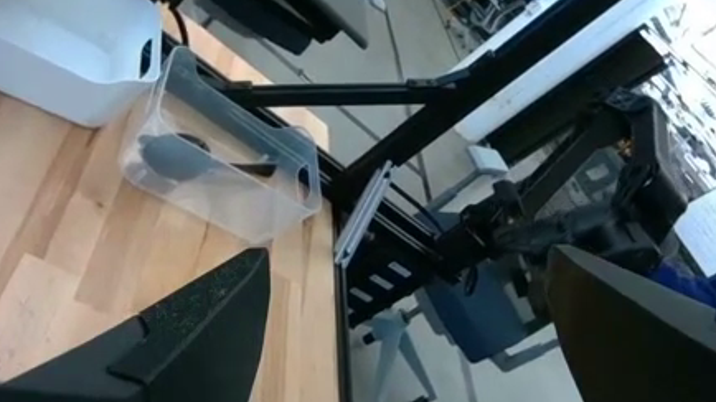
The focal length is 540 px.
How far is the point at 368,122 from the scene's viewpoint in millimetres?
3270

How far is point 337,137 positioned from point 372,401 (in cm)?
140.5

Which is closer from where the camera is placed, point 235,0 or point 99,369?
point 99,369

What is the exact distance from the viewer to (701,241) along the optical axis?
3875mm

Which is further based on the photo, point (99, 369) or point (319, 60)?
point (319, 60)

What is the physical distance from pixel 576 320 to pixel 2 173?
17.29 inches

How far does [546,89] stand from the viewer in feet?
13.91

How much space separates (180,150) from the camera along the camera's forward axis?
46.9cm

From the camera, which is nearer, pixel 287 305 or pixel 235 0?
pixel 287 305

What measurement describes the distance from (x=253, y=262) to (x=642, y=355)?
64 mm

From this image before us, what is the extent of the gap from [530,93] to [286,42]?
295.5 cm

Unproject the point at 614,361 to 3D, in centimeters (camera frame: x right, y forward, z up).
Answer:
(4.0, 8.3, -2.5)

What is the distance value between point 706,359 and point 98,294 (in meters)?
0.43

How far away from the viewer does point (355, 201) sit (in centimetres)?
74.0

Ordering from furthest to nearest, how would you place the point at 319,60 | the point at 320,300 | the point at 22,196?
the point at 319,60 > the point at 320,300 > the point at 22,196

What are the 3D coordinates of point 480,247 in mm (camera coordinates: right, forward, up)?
(194, 846, -73)

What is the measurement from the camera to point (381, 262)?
831mm

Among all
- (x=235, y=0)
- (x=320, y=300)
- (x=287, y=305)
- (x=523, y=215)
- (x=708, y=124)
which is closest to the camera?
(x=287, y=305)

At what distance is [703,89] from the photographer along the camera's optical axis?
12.649ft

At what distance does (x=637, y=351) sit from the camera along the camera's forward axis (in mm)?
77

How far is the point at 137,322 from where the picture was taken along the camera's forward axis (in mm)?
74

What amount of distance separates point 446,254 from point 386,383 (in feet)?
4.17

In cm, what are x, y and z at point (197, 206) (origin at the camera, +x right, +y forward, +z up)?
(-15.8, 52.7, -0.5)
